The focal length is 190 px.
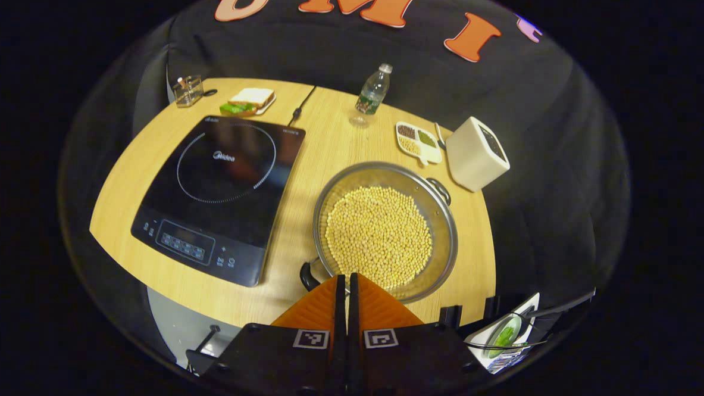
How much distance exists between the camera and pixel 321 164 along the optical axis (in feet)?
1.160

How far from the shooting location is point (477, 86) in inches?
16.04

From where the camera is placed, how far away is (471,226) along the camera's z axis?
15.60 inches

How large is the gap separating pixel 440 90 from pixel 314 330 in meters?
0.691

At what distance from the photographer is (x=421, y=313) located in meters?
0.259

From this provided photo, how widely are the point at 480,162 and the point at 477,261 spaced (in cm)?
25.8

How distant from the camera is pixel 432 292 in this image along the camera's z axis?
223 mm

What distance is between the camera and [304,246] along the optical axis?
10.50 inches

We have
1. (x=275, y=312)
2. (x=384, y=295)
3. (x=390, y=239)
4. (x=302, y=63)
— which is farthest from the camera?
(x=302, y=63)

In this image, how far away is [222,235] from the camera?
194 millimetres

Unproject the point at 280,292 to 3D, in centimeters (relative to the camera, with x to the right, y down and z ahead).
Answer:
(-9.7, 14.9, 22.0)

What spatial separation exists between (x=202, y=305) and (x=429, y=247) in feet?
1.243

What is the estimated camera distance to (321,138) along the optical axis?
39.1cm

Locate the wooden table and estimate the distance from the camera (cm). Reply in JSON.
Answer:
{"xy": [320, 158], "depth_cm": 36.2}

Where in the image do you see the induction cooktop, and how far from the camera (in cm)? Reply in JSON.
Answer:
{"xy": [219, 196], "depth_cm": 21.5}

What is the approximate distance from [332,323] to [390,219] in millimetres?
250

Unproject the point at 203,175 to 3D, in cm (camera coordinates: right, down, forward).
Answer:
(-22.1, -3.7, 21.9)

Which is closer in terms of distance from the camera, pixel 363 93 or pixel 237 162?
pixel 237 162

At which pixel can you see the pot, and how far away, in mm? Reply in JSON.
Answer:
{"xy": [386, 232], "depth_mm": 298}

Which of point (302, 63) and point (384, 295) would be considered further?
point (302, 63)
